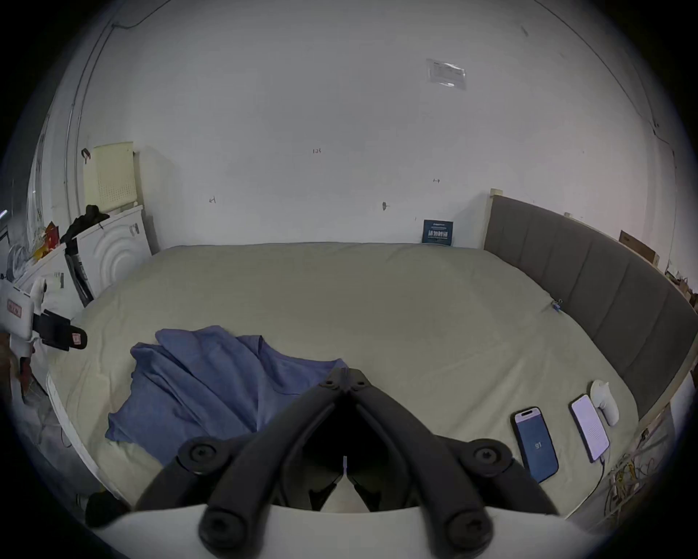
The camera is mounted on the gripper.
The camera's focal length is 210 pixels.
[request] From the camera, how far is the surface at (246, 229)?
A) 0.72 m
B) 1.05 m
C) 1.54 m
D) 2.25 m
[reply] B)
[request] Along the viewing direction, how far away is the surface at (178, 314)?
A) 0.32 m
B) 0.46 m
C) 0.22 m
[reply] B)
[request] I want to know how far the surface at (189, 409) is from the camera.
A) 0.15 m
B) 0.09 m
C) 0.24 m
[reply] C)
